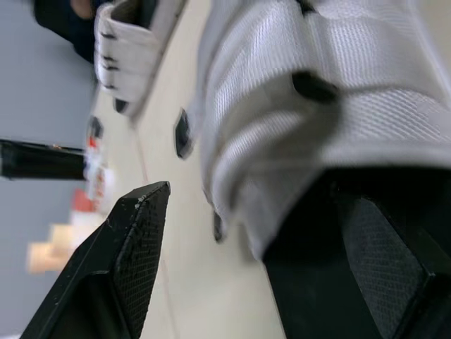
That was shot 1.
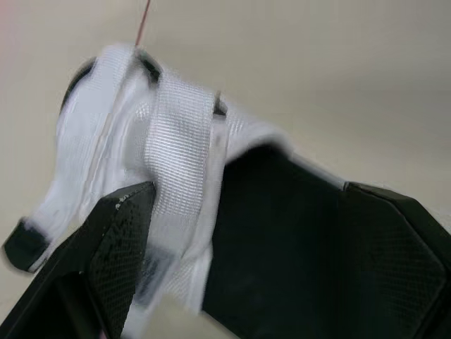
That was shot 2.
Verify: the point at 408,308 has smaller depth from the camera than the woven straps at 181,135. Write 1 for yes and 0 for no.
1
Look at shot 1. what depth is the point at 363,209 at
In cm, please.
7.7 cm
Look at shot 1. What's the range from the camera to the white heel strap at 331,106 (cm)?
7.3 cm
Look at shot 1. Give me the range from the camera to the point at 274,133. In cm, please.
7.3 cm
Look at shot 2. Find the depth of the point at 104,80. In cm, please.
13.3 cm
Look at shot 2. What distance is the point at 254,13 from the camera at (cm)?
18.0 cm
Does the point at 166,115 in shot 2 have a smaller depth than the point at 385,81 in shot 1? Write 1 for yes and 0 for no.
0
